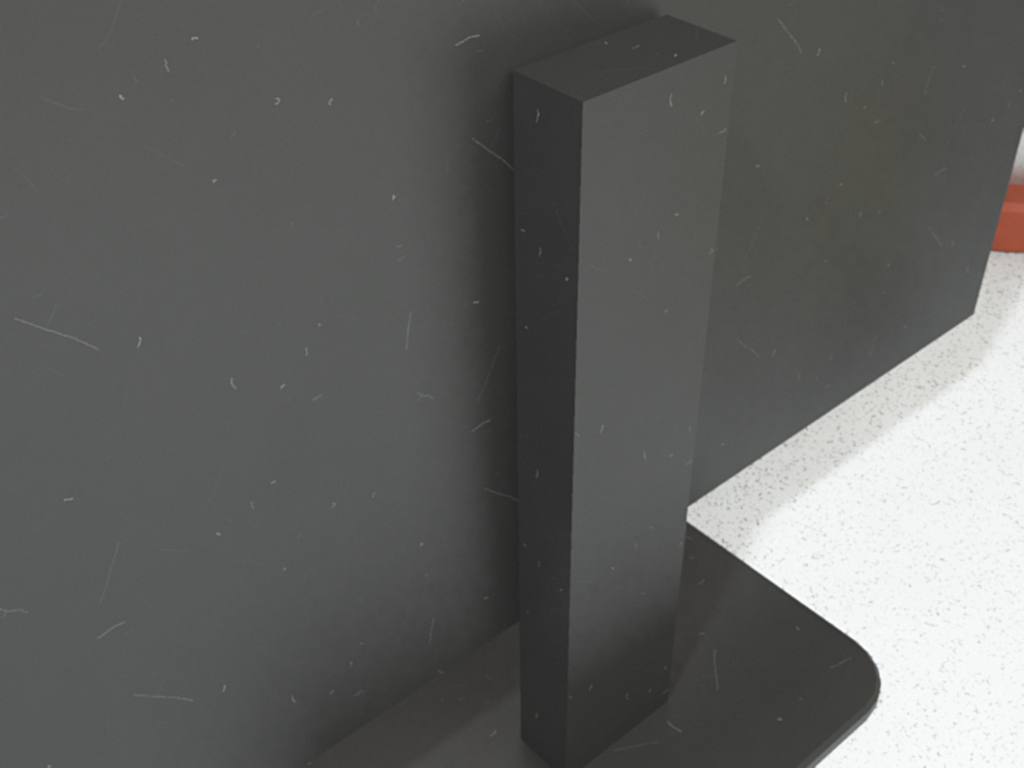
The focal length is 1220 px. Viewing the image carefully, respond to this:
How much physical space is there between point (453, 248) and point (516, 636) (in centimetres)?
23.5

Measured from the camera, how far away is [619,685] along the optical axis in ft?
1.455

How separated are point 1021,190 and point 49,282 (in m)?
0.656

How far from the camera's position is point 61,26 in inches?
8.76

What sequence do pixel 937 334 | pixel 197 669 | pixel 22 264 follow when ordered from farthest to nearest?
pixel 937 334, pixel 197 669, pixel 22 264

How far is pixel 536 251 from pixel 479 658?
22.7cm

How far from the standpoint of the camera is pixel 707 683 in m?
0.486

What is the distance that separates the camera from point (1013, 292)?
723 mm

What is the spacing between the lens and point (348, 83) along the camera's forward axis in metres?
0.271

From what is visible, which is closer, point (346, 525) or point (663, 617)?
point (346, 525)

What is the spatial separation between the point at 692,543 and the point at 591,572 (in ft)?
0.545

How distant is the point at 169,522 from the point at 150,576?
1.6 centimetres

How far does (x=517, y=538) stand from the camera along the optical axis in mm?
402

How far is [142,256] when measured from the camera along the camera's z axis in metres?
0.256

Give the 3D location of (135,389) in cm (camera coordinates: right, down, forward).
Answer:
(-8.4, 0.1, 27.1)

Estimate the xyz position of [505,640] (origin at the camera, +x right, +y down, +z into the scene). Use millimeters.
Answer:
(-3, 106, 504)

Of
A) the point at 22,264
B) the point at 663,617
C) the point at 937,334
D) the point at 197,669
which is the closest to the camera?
the point at 22,264

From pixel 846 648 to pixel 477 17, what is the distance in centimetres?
32.3

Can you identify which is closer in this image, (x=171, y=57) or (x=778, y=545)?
(x=171, y=57)

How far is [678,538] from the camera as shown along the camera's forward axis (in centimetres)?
42.1

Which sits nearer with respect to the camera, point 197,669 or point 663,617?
point 197,669

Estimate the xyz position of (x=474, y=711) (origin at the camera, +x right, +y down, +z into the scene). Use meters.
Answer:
(-0.015, 0.128, 0.476)

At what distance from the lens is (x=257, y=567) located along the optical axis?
1.065ft
